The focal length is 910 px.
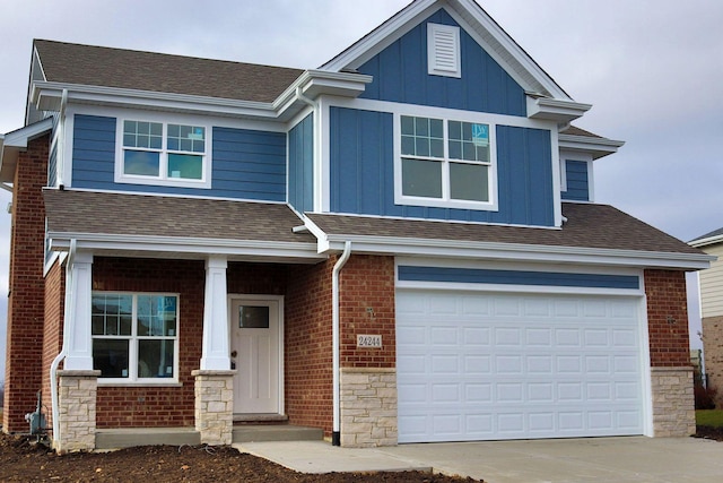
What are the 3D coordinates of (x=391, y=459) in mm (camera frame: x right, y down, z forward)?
(394, 2871, 11969)

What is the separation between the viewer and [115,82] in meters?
16.3

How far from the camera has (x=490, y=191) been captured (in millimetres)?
15930

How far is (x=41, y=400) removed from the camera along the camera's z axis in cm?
1664

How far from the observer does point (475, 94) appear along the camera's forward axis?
53.0 feet

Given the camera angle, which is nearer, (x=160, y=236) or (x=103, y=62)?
(x=160, y=236)

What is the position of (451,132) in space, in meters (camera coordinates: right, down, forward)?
(1.57, -1.89, 15.87)

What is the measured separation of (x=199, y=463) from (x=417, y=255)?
467 centimetres

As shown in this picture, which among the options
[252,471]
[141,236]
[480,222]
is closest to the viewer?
[252,471]

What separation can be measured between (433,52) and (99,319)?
7.29m

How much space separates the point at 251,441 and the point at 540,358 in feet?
16.5

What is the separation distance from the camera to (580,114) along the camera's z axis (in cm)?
1656

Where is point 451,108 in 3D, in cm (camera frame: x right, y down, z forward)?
(157, -233, 1591)

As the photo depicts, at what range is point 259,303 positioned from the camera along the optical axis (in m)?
16.2

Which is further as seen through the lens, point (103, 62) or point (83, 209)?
point (103, 62)

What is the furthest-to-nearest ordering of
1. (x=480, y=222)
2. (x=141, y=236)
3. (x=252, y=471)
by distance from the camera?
(x=480, y=222)
(x=141, y=236)
(x=252, y=471)

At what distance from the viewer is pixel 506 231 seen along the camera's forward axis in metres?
15.5

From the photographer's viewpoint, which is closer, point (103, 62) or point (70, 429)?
point (70, 429)

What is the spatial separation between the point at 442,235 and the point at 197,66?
736 centimetres

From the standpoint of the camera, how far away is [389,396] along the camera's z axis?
13.9 metres

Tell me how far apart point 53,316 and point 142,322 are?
5.26 feet

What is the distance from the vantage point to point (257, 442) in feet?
44.7

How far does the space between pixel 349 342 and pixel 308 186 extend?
9.82 feet
